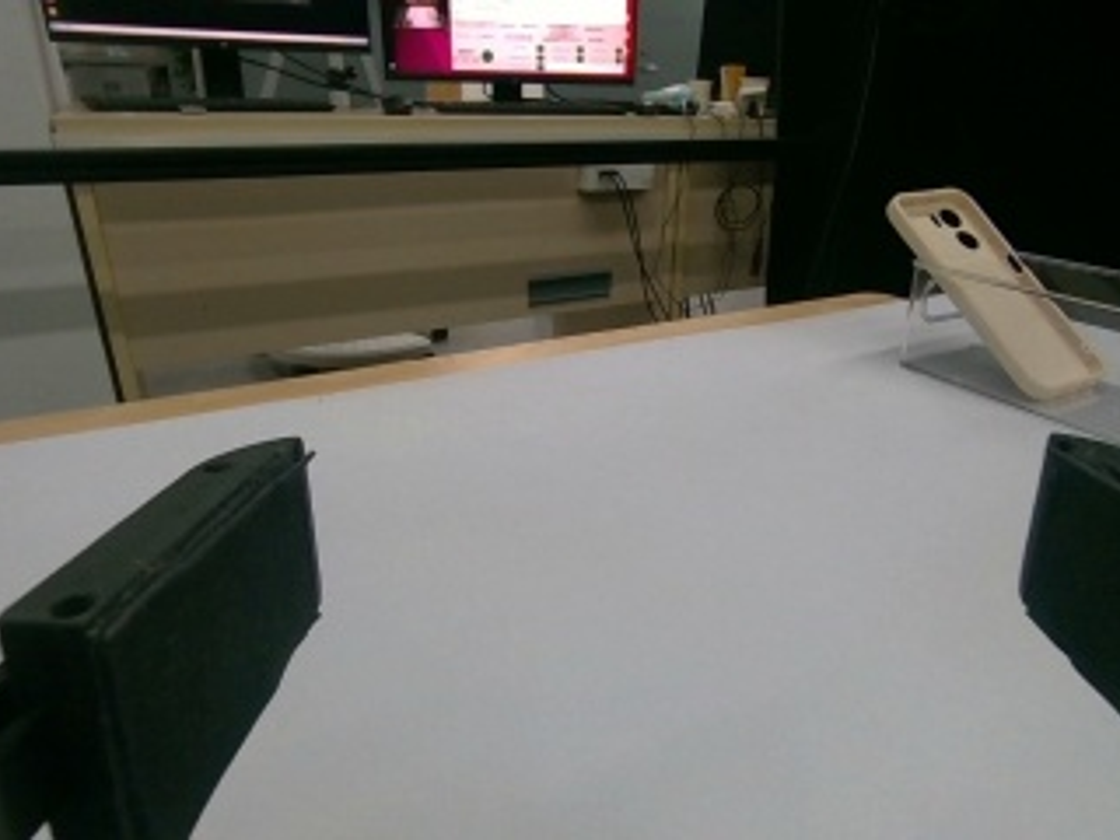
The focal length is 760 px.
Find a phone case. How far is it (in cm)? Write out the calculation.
Position in the image: (1051, 362)
Endpoints: (916, 192), (1075, 392)
Apparent size = √((1075 − 916)² + (392 − 192)²) = 256 px
True size ≈ 17.2 cm
Depth = focal length × true size ÷ apparent size = 760 × 17.2 ÷ 256 = 51.1 cm
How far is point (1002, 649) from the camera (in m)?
0.255
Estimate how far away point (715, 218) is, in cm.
182.2
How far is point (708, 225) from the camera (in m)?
1.821
